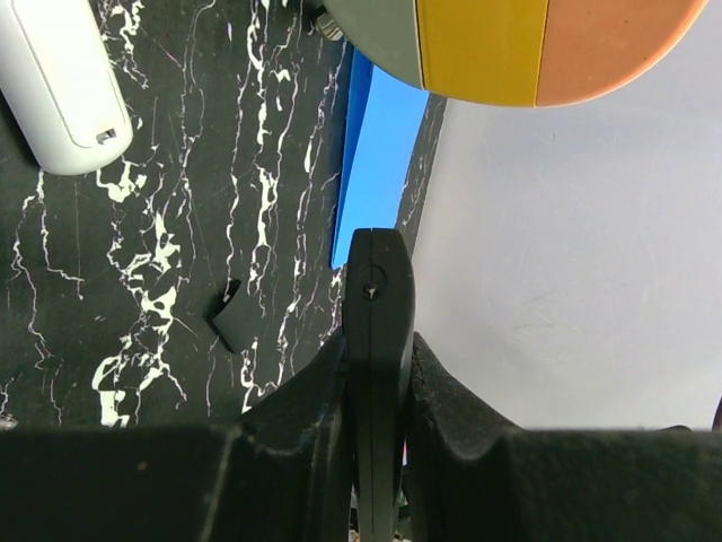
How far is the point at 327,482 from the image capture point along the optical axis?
0.067m

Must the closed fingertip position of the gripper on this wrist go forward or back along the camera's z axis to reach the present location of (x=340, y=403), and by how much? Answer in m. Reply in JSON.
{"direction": "back", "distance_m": 0.061}

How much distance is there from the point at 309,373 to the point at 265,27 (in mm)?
295

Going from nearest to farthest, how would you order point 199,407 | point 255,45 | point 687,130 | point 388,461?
point 388,461
point 255,45
point 199,407
point 687,130

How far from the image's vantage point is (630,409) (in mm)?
712

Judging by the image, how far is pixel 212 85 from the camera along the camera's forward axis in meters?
0.302

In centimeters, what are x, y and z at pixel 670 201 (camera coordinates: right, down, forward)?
(43.0, -9.6, 65.0)

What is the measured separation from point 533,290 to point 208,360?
54.3cm

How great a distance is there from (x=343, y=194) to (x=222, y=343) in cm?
18.7

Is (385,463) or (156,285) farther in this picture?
(156,285)

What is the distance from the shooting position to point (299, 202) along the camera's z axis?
0.429 m

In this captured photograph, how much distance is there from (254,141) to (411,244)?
427mm

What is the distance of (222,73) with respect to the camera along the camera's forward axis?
30.7 cm

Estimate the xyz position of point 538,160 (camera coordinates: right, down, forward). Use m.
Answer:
(0.269, -0.166, 0.724)

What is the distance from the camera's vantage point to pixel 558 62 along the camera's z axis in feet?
0.954

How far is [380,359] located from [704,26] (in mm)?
765

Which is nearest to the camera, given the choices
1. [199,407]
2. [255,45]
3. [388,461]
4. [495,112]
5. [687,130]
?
[388,461]

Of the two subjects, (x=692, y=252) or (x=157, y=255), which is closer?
(x=157, y=255)

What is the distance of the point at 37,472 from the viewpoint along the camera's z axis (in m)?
0.033

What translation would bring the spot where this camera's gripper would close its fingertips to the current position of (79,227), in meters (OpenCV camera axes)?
(-0.147, -0.041, 0.102)

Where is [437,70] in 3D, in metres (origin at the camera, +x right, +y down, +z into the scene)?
(0.053, -0.137, 0.333)

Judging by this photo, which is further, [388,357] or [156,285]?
[156,285]

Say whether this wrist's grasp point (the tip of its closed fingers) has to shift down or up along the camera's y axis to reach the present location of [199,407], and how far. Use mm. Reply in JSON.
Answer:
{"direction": "down", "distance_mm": 86}

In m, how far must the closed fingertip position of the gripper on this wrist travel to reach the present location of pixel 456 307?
0.687

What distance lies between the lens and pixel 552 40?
28.1 centimetres

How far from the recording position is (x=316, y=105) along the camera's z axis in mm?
408

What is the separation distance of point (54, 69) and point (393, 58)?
8.33 inches
